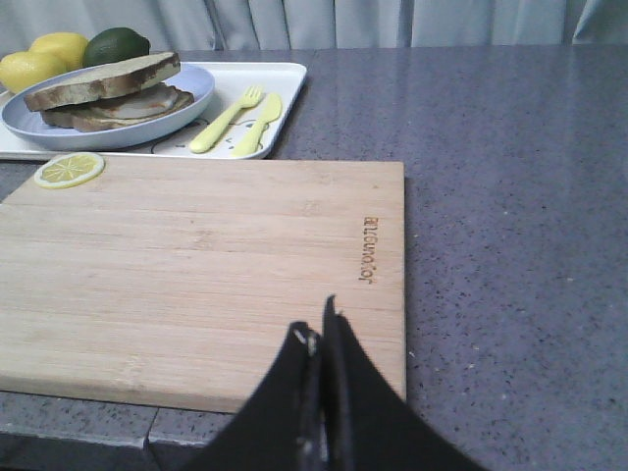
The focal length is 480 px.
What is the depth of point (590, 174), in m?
0.417
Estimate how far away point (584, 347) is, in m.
0.273
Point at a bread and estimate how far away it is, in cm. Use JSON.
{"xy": [119, 78], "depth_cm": 46.3}
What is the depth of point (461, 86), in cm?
59.1
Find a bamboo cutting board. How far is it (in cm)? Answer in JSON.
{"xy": [158, 279], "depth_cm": 31.6}
